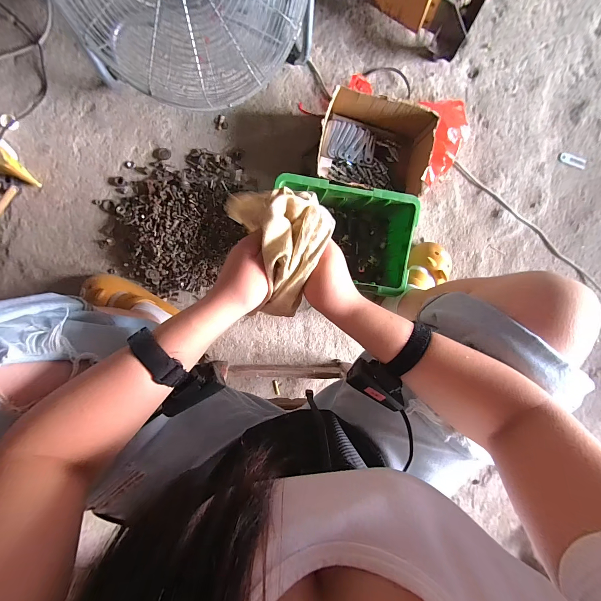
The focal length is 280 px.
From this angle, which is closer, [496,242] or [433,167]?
[433,167]

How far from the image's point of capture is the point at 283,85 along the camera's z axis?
73.5cm

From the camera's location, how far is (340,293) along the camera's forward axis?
0.307m

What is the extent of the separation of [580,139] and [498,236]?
0.398 metres

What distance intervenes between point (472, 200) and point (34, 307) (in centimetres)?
99.4

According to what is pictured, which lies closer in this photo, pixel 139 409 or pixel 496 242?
pixel 139 409

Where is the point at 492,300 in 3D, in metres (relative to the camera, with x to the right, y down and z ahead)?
(0.246, 0.000, 0.357)

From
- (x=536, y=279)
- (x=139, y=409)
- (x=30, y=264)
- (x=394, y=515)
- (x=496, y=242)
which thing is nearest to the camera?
(x=394, y=515)

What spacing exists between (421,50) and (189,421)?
104.9cm

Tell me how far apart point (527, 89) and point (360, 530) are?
3.790ft

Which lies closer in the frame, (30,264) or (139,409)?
(139,409)

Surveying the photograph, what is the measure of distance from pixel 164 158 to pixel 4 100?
1.254 ft

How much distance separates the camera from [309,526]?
0.180 meters

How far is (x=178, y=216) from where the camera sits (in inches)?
27.33

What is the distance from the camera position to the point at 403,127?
2.275 feet

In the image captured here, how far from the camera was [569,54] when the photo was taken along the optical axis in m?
0.809

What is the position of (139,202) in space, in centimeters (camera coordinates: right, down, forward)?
(-40.9, -24.9, 71.0)

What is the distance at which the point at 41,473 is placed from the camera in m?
0.210

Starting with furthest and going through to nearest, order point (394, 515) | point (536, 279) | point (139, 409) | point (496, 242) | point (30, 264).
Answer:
point (496, 242) → point (30, 264) → point (536, 279) → point (139, 409) → point (394, 515)

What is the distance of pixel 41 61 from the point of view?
0.674 meters

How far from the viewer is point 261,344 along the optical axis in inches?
30.95

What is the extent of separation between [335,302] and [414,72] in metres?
0.826

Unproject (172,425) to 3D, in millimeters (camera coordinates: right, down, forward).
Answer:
(-156, 153, 340)
